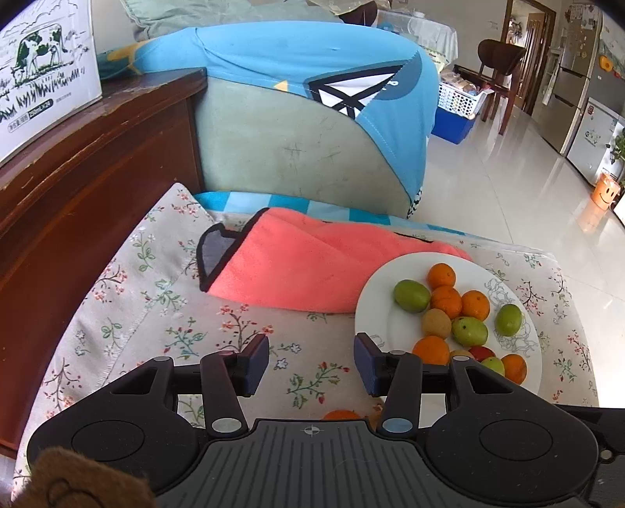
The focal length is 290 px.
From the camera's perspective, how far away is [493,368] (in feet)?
0.633

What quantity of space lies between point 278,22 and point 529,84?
15.772 ft

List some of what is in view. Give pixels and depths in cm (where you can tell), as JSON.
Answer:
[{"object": "blue cover", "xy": [312, 52], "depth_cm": 26.1}, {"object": "brown wooden cabinet", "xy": [90, 164], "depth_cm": 19.3}, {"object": "milk carton box", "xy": [43, 67]}, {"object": "white plate", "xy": [371, 289], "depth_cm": 26.8}, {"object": "red fruit", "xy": [481, 353], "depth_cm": 22.0}, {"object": "loose orange", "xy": [340, 414]}]

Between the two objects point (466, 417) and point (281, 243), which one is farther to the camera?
point (281, 243)

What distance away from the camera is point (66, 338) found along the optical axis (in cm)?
18.5

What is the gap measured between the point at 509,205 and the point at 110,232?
4.581 feet

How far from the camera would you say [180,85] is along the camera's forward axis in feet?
0.862

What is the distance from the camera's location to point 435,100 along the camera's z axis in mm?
285

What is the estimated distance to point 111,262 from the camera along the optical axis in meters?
0.246

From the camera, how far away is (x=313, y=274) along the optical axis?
0.270m

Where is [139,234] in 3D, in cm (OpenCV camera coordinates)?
(-18.6, -3.8, 27.2)

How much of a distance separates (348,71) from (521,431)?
1.118 feet

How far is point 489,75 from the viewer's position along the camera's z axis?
2.005 meters

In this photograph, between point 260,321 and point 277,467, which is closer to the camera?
point 277,467

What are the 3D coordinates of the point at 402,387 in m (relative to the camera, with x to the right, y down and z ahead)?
(0.026, 0.034, 0.077)

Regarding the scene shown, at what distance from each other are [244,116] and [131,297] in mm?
262

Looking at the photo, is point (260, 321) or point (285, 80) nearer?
point (260, 321)

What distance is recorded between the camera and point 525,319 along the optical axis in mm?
255
